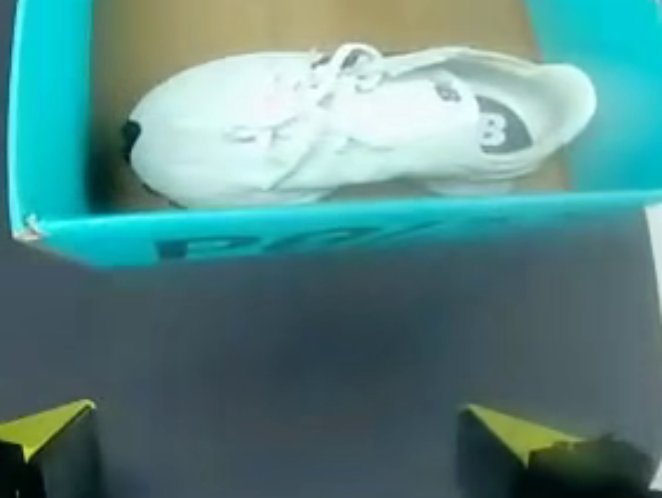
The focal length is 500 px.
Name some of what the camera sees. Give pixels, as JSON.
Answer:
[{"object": "teal shoebox", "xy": [325, 236]}]

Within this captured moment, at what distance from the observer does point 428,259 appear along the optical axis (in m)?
0.367

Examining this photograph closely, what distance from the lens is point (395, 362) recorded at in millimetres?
352

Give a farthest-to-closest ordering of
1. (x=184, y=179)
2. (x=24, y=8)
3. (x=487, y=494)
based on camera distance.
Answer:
(x=184, y=179) → (x=24, y=8) → (x=487, y=494)

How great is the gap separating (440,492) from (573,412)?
0.496 ft

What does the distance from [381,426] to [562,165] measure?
0.272 meters

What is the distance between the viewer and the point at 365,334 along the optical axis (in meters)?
0.347

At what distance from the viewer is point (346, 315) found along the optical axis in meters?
0.345

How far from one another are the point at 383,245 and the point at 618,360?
0.291 metres

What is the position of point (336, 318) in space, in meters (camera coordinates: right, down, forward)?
(0.004, 0.048, 0.343)

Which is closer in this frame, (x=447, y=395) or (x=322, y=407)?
(x=322, y=407)

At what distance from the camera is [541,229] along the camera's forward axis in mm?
404

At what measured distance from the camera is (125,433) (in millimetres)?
292

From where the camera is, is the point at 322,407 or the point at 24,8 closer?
the point at 24,8

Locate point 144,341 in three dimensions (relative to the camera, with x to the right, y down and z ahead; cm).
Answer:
(-12.0, 6.1, 30.3)

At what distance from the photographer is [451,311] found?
37.0 centimetres

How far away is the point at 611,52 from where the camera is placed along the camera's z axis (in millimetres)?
338

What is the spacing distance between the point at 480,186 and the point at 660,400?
37.0cm
